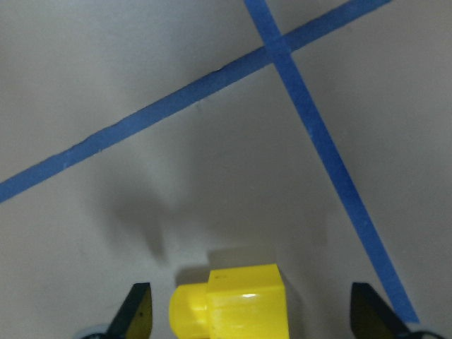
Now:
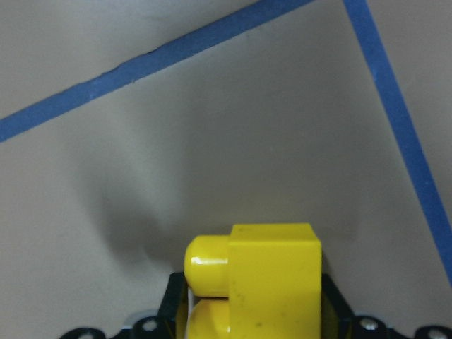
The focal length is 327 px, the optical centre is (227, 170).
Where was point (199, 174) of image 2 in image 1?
[163, 226]
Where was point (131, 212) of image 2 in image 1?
[105, 263]
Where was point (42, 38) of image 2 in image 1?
[20, 118]
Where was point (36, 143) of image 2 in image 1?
[20, 208]
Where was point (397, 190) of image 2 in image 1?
[339, 231]
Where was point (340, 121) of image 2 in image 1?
[283, 173]
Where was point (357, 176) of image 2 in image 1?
[302, 220]
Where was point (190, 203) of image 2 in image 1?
[157, 252]
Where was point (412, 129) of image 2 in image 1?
[347, 177]
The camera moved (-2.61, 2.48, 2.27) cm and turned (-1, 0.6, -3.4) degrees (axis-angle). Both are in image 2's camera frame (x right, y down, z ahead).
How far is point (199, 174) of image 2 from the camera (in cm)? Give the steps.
In image 1: (163, 226)
Lens distortion: small
Without the rotation = (163, 226) rotated by (1, -0.6, 3.4) degrees = (157, 216)
Parallax in x = 157 − 199 = -42 px
Pixels from centre = 157 − 227 = -70 px
Depth = (focal length × move right − pixels from centre × move ahead) ÷ parallax = (327 × (-2.61) − (-70) × 2.27) ÷ (-42) = (-853.47 − (-158.9)) ÷ (-42) = -694.57 ÷ (-42) = 16.5 cm
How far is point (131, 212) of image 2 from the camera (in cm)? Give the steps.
In image 1: (105, 263)
Lens distortion: small
Without the rotation = (105, 263) rotated by (1, -0.6, 3.4) degrees = (97, 250)
Parallax in y = 250 − 212 = 38 px
Pixels from centre = 250 − 170 = 80 px
Depth = (focal length × move down − pixels from centre × move ahead) ÷ parallax = (327 × 2.48 − 80 × 2.27) ÷ 38 = (810.96 − 181.6) ÷ 38 = 629.36 ÷ 38 = 16.6 cm
